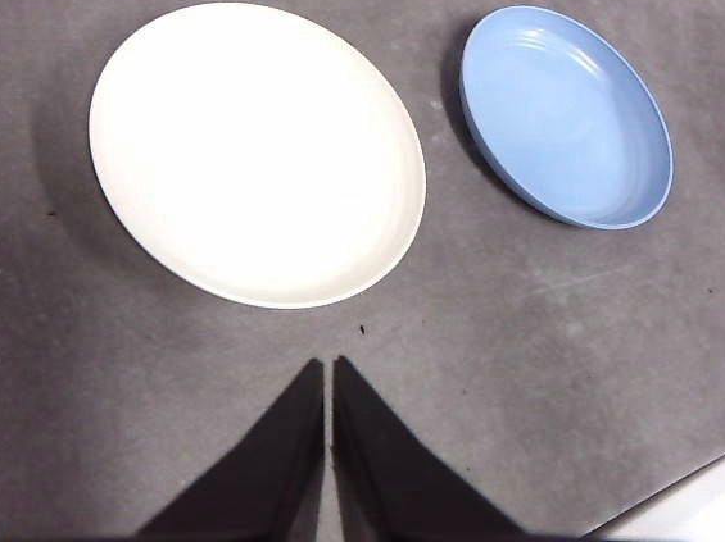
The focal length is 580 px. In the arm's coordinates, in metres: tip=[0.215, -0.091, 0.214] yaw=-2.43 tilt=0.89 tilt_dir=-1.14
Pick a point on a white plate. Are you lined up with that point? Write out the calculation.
White plate: at (257, 151)
Spot straight below the gripper: (201, 473)
Offset right in the image ~ 0.014 m
Offset up in the image ~ 0.188 m
Image right, in the arm's axes = (cos(yaw), sin(yaw)) = (cos(-2.43), sin(-2.43)) = (-0.757, -0.653)
Image up, in the arm's axes = (-sin(yaw), cos(yaw)) = (0.653, -0.757)
Move = offset right * image right + offset up * image up = 0.014 * (-0.757, -0.653) + 0.188 * (0.653, -0.757) = (0.112, -0.151) m
Target = tip + move = (0.215, -0.091) + (0.112, -0.151) = (0.327, -0.242) m
Length of the move = sqrt(0.112**2 + (-0.151)**2) = 0.188 m
Lined up (within 0.02 m)? 0.188 >= 0.02, so no
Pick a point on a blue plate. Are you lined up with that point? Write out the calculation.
Blue plate: at (566, 114)
Spot straight below the gripper: (201, 473)
Offset right in the image ~ 0.272 m
Offset up in the image ~ 0.286 m
Image right, in the arm's axes = (cos(yaw), sin(yaw)) = (cos(-2.43), sin(-2.43)) = (-0.757, -0.653)
Image up, in the arm's axes = (-sin(yaw), cos(yaw)) = (0.653, -0.757)
Move = offset right * image right + offset up * image up = 0.272 * (-0.757, -0.653) + 0.286 * (0.653, -0.757) = (-0.019, -0.394) m
Target = tip + move = (0.215, -0.091) + (-0.019, -0.394) = (0.196, -0.485) m
Length of the move = sqrt((-0.019)**2 + (-0.394)**2) = 0.394 m
Lined up (within 0.02 m)? 0.394 >= 0.02, so no
